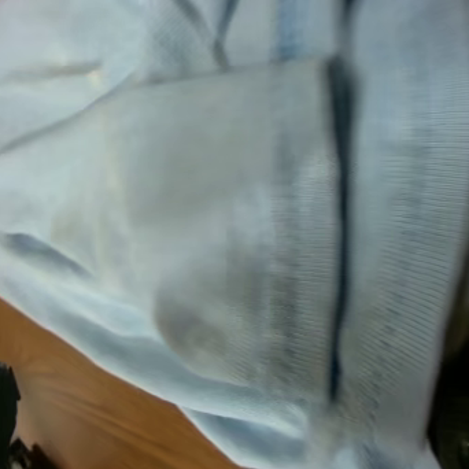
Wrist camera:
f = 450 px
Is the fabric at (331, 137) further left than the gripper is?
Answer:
no
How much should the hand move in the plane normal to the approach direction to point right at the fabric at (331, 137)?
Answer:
2.2 centimeters right; 5.0 centimeters up
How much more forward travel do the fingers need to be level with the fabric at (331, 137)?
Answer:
1.6 centimeters
